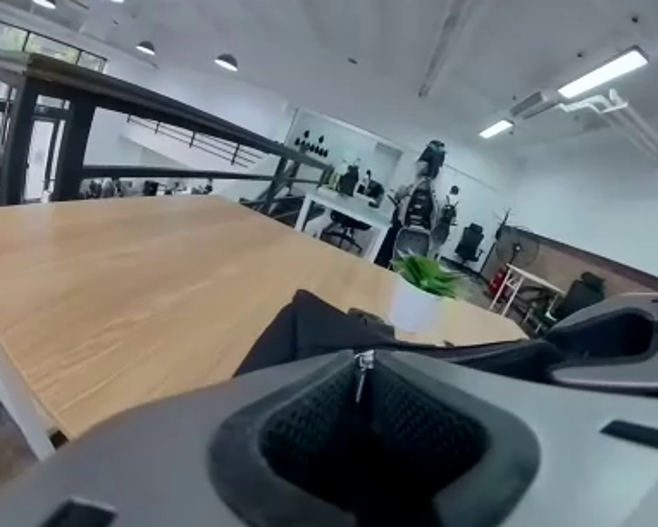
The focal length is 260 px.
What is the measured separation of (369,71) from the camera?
195.02 inches

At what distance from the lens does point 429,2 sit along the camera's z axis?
2.17 metres

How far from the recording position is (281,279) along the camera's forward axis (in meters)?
0.53

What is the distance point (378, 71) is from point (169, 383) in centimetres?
645.3

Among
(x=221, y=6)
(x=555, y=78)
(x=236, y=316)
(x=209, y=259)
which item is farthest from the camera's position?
(x=221, y=6)

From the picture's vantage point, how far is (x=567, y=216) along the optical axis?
2992 mm

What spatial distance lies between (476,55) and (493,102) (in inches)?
51.26

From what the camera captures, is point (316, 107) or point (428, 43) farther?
point (316, 107)

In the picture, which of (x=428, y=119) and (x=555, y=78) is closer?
(x=555, y=78)

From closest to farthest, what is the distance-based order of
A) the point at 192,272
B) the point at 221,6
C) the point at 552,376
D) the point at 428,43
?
the point at 552,376 → the point at 192,272 → the point at 428,43 → the point at 221,6

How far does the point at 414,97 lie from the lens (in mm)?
4903

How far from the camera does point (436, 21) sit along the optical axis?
2.47 metres

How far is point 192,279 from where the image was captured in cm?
41.3

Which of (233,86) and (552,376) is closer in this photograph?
(552,376)

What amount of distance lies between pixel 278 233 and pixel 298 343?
66.8 centimetres

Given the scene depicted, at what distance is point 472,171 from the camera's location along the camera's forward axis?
15.972 ft

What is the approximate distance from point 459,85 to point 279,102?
13.410ft

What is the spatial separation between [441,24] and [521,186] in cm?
364.8

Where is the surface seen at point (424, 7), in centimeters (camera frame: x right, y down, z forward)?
(117.9, -338.9, 230.9)

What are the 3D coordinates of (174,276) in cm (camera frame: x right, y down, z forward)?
(-25.1, 2.6, 40.3)

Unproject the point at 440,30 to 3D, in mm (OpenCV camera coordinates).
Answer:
(1401, -3084, 2410)

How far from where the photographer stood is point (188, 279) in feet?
1.34

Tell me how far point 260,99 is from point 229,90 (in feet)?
2.58
